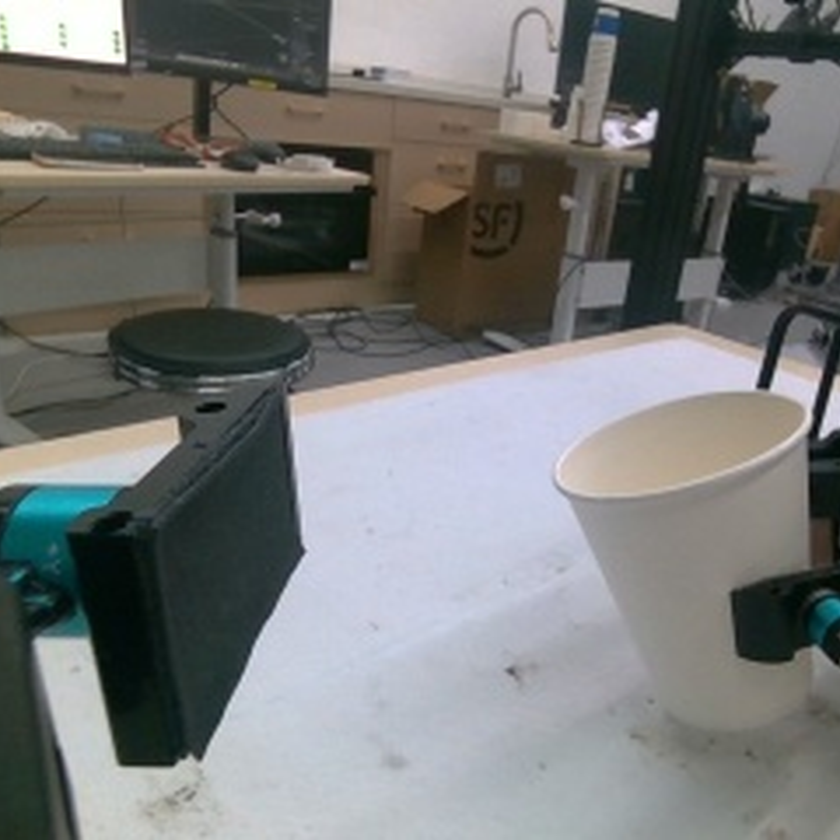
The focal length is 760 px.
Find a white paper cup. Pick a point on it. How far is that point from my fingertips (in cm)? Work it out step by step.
Where the fingertips would meet: at (569, 470), depth ≈ 11.4 cm
White paper cup: at (712, 498), depth ≈ 21.4 cm
Ahead = object depth - fingertip depth = 21.4 - 11.4 = 10.0 cm
Right of the fingertips ≈ 4.9 cm
Down from the fingertips ≈ 1.5 cm
Distance = √(ahead² + right² + down²) = √(10.0² + 4.9² + 1.5²) = 11.2 cm
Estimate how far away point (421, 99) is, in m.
2.939
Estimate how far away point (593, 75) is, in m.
2.321
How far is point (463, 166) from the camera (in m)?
3.154
